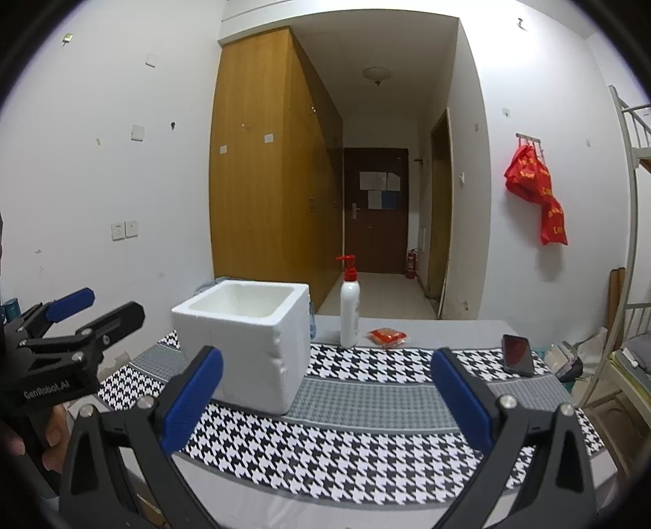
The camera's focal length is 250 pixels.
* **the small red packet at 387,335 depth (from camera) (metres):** 0.5
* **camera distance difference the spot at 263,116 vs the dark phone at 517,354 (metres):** 1.0
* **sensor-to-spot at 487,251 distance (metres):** 1.2
